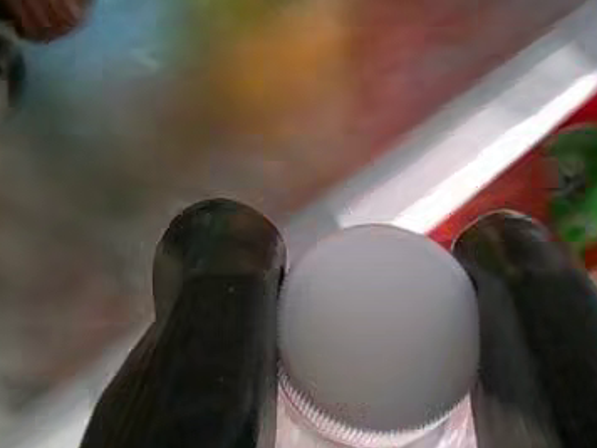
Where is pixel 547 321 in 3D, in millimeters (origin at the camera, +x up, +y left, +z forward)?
(-10, -27, 73)

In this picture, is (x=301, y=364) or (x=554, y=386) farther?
(x=301, y=364)

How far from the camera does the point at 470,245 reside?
3.84 inches

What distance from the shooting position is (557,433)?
0.062 meters

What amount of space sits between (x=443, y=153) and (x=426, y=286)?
14.4 centimetres

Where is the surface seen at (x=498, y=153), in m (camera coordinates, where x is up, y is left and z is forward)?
(0.024, -0.070, 0.233)

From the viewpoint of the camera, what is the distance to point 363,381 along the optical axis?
85 mm

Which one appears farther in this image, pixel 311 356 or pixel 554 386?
pixel 311 356

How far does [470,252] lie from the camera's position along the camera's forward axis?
0.317 feet

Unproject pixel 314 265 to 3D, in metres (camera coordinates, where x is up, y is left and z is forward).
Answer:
(-0.006, -0.002, 0.092)

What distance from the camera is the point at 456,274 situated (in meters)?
0.090

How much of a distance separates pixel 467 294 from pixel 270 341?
2.7 centimetres

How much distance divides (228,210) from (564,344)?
5.0 cm

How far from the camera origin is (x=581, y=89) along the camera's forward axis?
0.247m

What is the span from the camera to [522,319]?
0.250 ft

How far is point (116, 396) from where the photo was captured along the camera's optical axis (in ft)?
0.212

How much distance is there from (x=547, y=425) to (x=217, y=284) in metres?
0.038

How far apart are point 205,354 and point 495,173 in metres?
0.191

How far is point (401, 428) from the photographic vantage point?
3.27 inches
